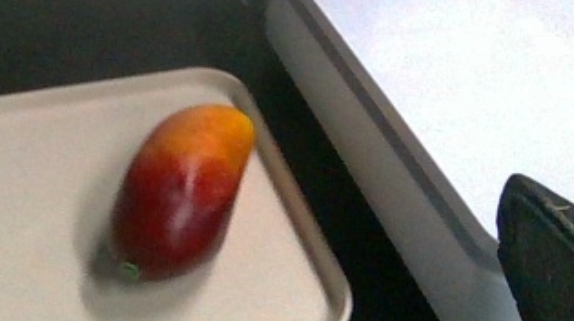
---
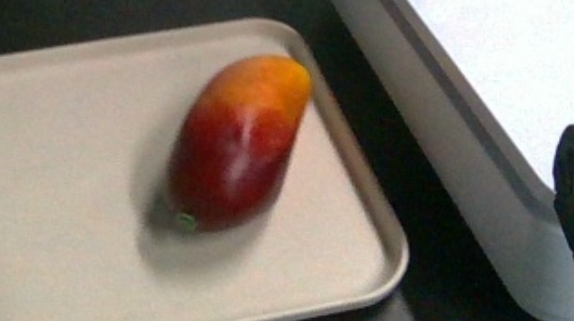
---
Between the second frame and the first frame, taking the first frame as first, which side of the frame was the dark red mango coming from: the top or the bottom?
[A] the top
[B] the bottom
B
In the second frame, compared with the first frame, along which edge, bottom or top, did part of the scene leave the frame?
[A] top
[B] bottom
A
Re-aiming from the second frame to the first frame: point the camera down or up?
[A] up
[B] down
A
